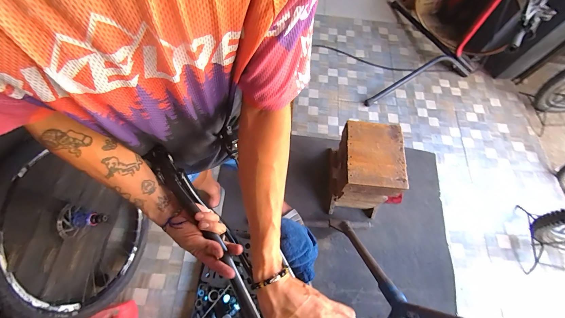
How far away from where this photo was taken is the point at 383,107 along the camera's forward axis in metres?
1.788

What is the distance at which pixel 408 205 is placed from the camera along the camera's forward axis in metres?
1.502

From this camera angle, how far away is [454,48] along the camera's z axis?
1.822 m

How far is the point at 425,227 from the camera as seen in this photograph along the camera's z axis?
4.765 feet

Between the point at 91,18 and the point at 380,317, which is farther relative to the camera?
the point at 380,317

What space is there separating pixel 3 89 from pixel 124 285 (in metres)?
1.229

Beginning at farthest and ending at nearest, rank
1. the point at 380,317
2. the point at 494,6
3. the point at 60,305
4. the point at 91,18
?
1. the point at 494,6
2. the point at 380,317
3. the point at 60,305
4. the point at 91,18

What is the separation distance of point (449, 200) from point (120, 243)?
6.193 ft

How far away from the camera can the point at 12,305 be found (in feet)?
2.399

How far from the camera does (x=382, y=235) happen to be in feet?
4.630

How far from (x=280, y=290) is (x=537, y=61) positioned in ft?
8.120

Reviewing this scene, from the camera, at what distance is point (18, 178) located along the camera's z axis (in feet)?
2.623

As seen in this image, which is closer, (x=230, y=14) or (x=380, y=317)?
(x=230, y=14)

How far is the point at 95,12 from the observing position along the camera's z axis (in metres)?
0.212

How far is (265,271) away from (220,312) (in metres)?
1.050

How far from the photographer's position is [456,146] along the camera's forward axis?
171.7 cm

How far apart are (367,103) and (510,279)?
126.6cm

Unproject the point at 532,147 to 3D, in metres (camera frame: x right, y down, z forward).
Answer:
(1.687, -0.074, 1.734)

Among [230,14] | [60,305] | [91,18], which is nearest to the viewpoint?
[91,18]

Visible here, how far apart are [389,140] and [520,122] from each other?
133.7cm

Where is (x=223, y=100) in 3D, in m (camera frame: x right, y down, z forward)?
(-0.095, -0.095, 0.413)

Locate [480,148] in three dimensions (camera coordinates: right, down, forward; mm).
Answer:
(1338, -72, 1733)
